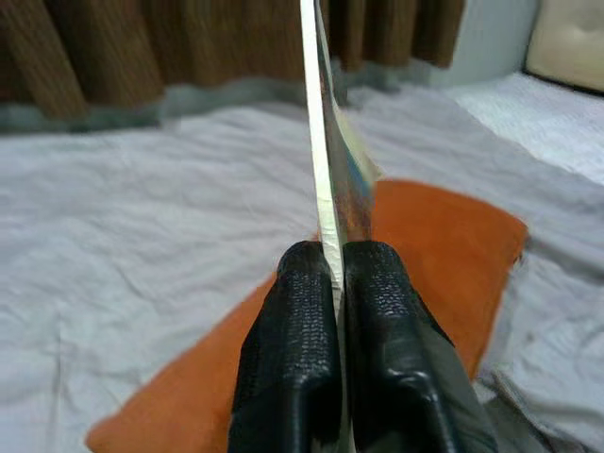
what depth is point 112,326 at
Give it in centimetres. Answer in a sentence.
The camera sees point 112,326 at a depth of 40.9 cm.

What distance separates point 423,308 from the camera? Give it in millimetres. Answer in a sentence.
In this image, the depth of point 423,308 is roughly 69 mm.

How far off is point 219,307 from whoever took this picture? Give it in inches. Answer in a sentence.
Relative to the camera, point 219,307 sits at a depth of 17.3 in.

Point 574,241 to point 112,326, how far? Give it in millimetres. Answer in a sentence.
The distance separating point 574,241 and point 112,326 is roughly 569 mm.

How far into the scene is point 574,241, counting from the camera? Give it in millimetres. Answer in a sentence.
The estimated depth of point 574,241 from the camera is 490 mm.

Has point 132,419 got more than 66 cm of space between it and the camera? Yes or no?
No.

